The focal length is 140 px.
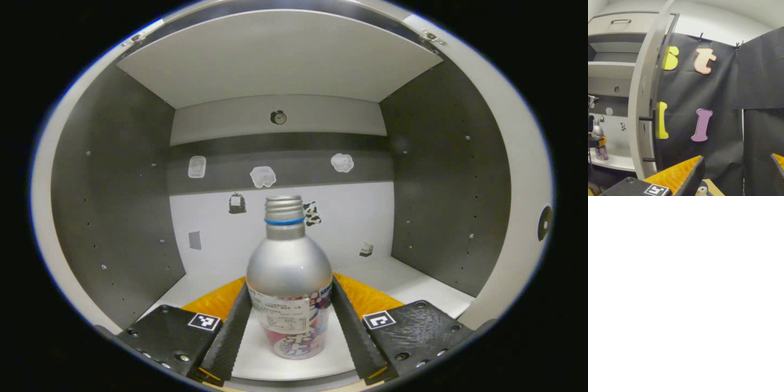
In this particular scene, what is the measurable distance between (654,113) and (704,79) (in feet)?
2.984

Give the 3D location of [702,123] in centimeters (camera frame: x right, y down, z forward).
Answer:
(12.3, 22.6, 102.5)

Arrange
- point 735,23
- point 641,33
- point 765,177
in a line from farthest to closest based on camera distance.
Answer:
point 735,23, point 765,177, point 641,33

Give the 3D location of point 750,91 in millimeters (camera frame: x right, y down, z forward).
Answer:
(475, -62, 905)

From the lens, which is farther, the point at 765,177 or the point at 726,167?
the point at 726,167

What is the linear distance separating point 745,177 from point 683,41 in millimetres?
1473

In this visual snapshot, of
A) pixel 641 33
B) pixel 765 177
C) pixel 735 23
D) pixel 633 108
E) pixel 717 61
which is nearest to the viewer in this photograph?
pixel 633 108

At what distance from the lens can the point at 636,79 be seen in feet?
0.734

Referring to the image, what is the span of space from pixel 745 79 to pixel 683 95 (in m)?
0.519

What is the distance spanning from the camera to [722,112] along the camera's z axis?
1.081m

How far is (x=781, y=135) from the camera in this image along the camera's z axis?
58.1cm

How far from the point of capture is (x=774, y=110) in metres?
0.665

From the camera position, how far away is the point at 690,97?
1.049 m

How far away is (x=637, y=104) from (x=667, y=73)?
849 mm

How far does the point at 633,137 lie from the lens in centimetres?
20.8

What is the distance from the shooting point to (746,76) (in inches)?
38.93

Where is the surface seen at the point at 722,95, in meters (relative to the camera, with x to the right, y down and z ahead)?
(0.314, -0.027, 1.114)

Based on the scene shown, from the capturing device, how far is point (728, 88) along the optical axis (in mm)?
1130

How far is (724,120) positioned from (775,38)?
0.861 meters

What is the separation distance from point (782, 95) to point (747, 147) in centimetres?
53.7

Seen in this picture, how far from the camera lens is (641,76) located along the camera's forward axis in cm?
24.1

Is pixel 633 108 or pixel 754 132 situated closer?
pixel 633 108

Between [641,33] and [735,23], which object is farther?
[735,23]
